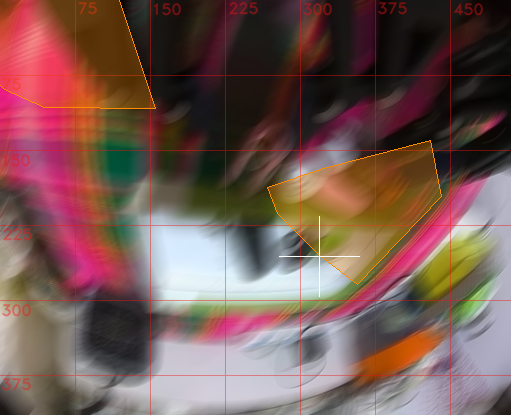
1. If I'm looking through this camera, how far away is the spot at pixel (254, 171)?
138mm
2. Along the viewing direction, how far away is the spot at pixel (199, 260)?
201mm
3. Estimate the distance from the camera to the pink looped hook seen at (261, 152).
132mm
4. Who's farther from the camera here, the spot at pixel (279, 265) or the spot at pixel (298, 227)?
the spot at pixel (279, 265)
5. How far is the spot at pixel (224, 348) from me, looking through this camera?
423mm
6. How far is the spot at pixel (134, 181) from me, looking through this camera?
134mm
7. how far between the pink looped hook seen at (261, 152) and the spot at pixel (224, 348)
490mm
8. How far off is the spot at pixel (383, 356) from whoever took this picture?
353mm
